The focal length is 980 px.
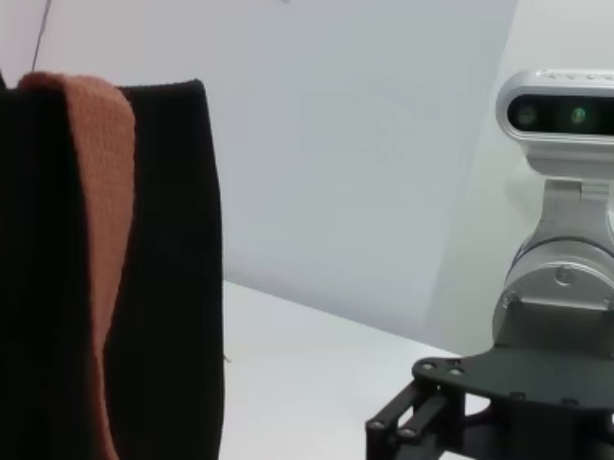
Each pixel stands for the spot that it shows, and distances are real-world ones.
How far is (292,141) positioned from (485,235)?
70.4 cm

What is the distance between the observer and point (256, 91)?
87.1 cm

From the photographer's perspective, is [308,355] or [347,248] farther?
[347,248]

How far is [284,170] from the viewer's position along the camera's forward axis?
2.882ft

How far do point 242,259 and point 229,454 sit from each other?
0.39 metres

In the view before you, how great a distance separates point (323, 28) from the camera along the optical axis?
2.793 feet

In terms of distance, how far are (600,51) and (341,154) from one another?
0.93 meters

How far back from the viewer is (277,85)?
2.844ft

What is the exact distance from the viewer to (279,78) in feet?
2.84

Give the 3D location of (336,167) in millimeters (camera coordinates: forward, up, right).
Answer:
(869, 55, 26)

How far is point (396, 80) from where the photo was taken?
0.85 metres

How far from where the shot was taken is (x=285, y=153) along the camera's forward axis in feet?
2.87

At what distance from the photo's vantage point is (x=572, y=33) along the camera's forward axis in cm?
164.4

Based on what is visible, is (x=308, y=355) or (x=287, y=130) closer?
(x=308, y=355)

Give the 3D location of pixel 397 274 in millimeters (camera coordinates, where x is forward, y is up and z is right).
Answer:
(876, -40, 81)

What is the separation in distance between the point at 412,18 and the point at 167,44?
21.9cm

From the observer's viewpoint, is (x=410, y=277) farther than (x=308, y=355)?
Yes

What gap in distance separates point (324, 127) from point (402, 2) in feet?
0.41

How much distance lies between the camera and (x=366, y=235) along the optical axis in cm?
87.4

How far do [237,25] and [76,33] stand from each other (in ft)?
0.48

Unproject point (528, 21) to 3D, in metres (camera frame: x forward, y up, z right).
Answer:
(1.658, 0.354, 0.376)
